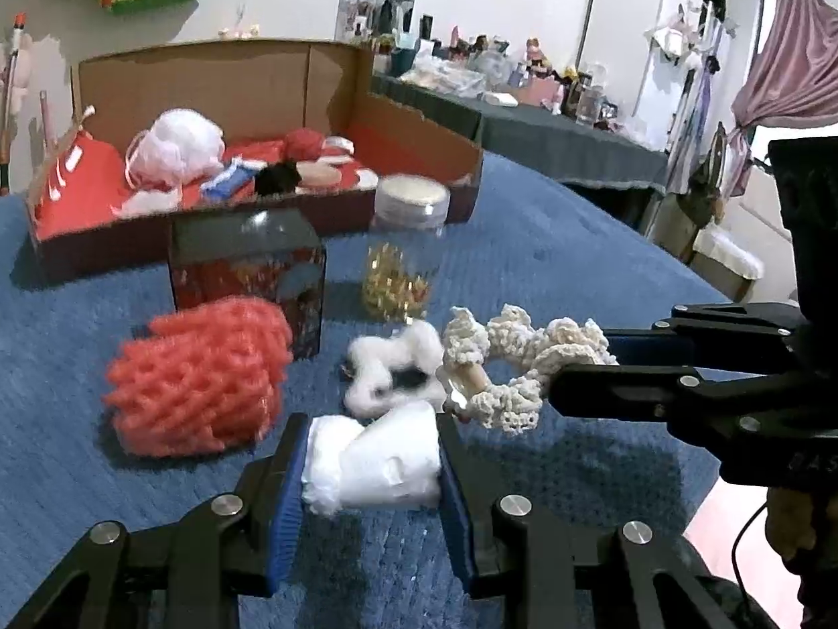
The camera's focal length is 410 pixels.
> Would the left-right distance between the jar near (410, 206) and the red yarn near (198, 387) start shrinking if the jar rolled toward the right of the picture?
no
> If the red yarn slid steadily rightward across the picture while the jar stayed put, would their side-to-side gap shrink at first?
yes
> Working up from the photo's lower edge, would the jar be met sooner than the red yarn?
no
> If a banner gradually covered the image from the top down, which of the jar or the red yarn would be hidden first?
the jar
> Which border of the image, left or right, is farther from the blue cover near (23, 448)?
right
